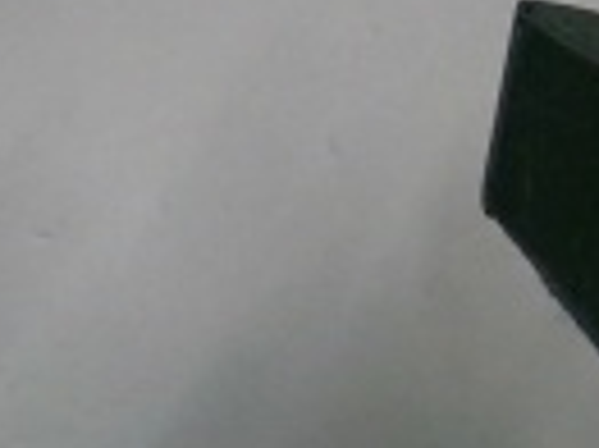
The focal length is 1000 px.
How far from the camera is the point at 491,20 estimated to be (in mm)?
157

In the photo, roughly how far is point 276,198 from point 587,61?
6.0cm

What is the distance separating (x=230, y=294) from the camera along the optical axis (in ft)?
0.456

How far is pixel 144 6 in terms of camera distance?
0.171 metres

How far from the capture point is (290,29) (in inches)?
6.40

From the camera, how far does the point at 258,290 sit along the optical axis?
0.455ft

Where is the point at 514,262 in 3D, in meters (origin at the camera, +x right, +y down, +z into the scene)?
(0.026, 0.005, 0.136)

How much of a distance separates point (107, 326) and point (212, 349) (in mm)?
16

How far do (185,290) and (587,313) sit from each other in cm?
5.8

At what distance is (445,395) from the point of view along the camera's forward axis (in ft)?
0.421

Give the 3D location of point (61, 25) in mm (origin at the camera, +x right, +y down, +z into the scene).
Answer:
(-43, -36, 172)

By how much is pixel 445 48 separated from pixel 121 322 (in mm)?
64

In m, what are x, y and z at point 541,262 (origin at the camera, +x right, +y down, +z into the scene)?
(0.023, 0.004, 0.107)

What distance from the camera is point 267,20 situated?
0.539 feet

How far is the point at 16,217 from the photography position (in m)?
0.151

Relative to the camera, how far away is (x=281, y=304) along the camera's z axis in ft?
0.451
